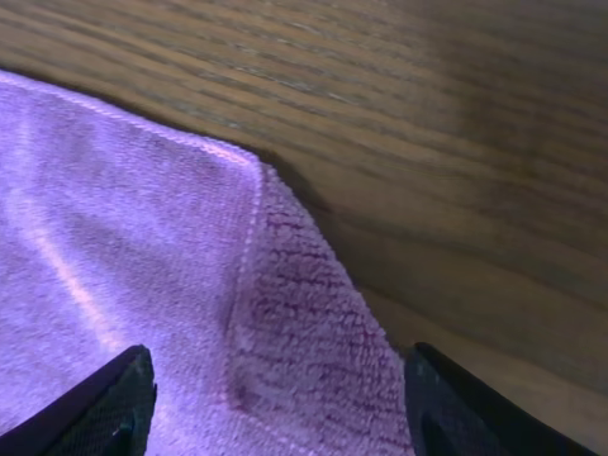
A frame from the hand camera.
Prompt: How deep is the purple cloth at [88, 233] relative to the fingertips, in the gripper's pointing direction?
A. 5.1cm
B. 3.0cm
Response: A.

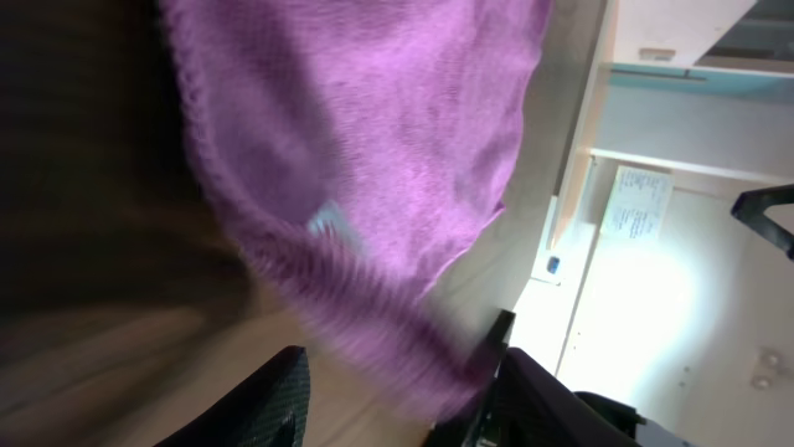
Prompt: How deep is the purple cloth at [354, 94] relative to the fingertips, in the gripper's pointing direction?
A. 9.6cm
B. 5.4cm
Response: B.

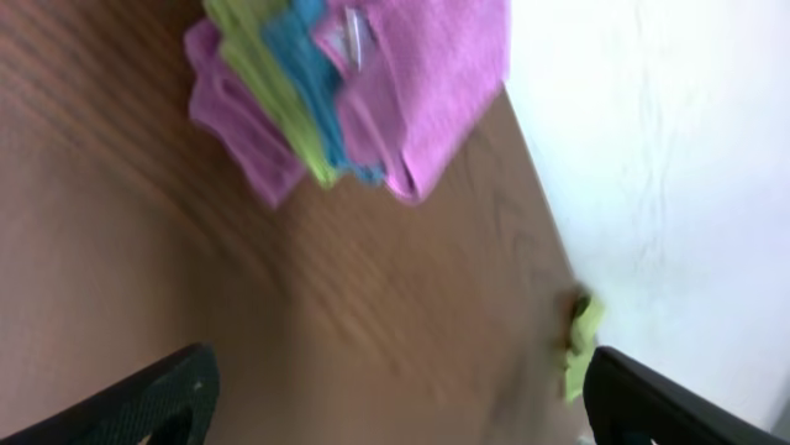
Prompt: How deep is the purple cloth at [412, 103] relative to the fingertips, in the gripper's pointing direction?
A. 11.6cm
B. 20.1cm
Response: A.

